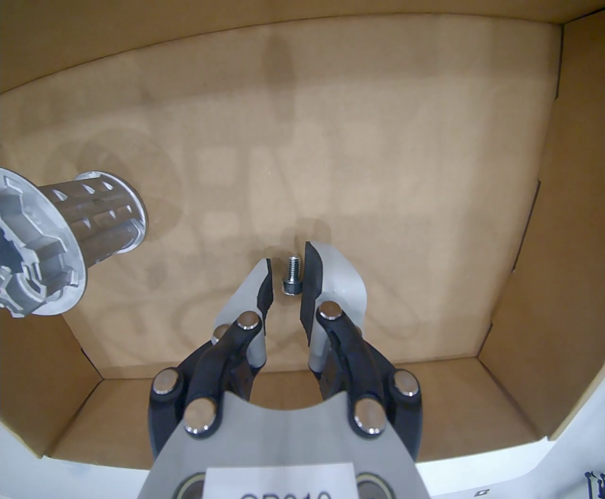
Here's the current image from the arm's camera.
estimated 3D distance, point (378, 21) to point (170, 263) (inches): 6
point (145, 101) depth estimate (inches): 4
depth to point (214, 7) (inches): 3
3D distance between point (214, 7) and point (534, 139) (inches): 6
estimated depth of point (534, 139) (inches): 4
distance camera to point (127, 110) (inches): 4
